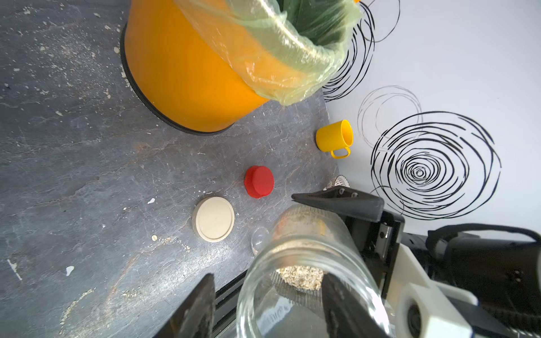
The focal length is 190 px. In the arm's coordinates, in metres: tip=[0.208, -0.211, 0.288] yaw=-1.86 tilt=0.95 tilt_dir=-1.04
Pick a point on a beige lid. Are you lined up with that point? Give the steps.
Beige lid: at (213, 217)
Going straight down, the gripper lands at: (146, 228)
Error right in the picture ≈ 0.103 m
Error up in the picture ≈ 0.013 m
Picture right, in the arm's axes = (cos(yaw), sin(yaw)) = (cos(-1.86), sin(-1.86)) = (-0.285, -0.958)
Picture up, in the arm's axes = (-sin(yaw), cos(yaw)) = (0.958, -0.285)
Move = error right × picture right + error up × picture up = 0.103 × (-0.285, -0.958) + 0.013 × (0.958, -0.285) = (-0.017, -0.102) m
Target = tip + move = (0.208, -0.211) + (-0.017, -0.102) = (0.191, -0.313) m
Distance to move = √((-0.017)² + (-0.102)²) = 0.103 m
Lined up (within 0.02 m)? 0.103 ≥ 0.02, so no
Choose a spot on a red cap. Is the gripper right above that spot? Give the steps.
Red cap: at (258, 178)
Going straight down, the gripper lands at: (146, 228)
Error right in the picture ≈ 0.199 m
Error up in the picture ≈ 0.088 m
Picture right, in the arm's axes = (cos(yaw), sin(yaw)) = (cos(-1.86), sin(-1.86)) = (-0.285, -0.958)
Picture up, in the arm's axes = (-sin(yaw), cos(yaw)) = (0.958, -0.285)
Move = error right × picture right + error up × picture up = 0.199 × (-0.285, -0.958) + 0.088 × (0.958, -0.285) = (0.028, -0.216) m
Target = tip + move = (0.208, -0.211) + (0.028, -0.216) = (0.236, -0.427) m
Distance to move = √(0.028² + (-0.216)²) = 0.218 m
Lined up (within 0.02 m)? 0.218 ≥ 0.02, so no
